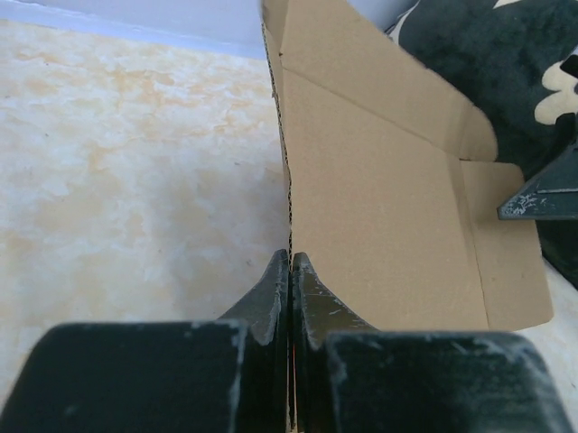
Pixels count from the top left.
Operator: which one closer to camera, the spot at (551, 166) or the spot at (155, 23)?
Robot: the spot at (551, 166)
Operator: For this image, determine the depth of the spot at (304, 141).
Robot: roughly 200 millimeters
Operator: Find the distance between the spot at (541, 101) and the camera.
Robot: roughly 482 millimeters
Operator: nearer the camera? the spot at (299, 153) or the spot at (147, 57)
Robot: the spot at (299, 153)
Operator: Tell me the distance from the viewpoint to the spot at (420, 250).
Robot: roughly 271 millimeters
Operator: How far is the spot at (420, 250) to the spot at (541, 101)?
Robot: roughly 373 millimeters
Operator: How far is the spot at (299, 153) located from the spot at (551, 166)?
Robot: roughly 235 millimeters
